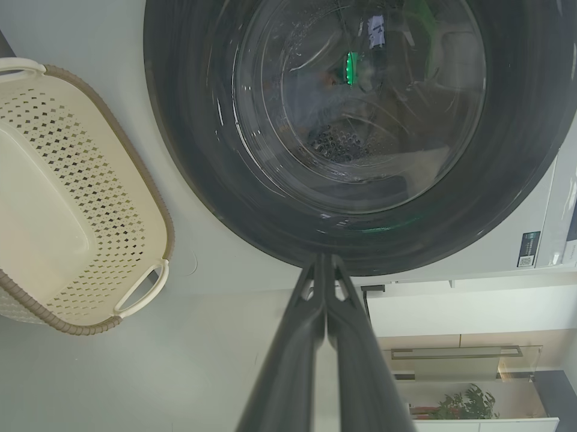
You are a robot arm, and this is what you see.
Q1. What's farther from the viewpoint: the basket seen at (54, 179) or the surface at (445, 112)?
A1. The basket seen at (54, 179).

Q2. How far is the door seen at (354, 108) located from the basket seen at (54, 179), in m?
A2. 0.394 m.

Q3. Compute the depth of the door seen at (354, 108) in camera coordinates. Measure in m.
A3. 0.369 m.

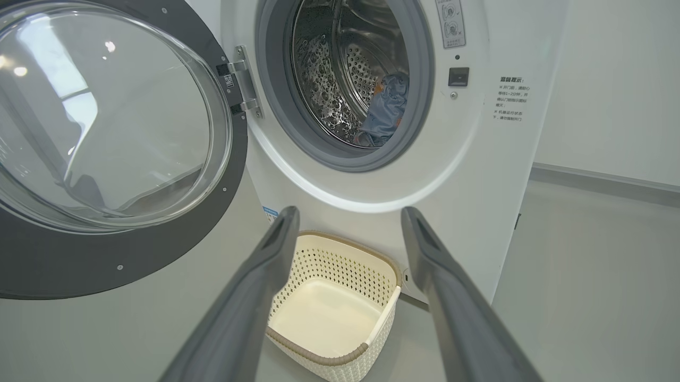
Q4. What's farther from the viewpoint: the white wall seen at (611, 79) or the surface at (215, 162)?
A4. The white wall seen at (611, 79).

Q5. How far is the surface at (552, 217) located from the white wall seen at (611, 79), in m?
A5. 0.372 m.

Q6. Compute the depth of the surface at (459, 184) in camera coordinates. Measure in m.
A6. 0.351 m.

